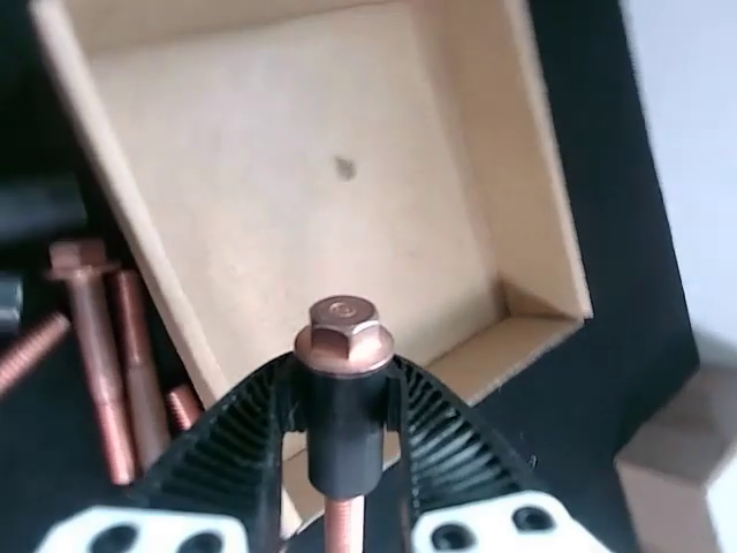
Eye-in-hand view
The photo places the surface at [632, 250] at a depth of 14.4 inches.
The surface at [431, 341] lies at a distance from the surface at [430, 494] of about 6.9 inches.
Between the surface at [431, 341] and the surface at [430, 494], the one closer to the camera is the surface at [430, 494].
The depth of the surface at [478, 469] is 3.5 inches.
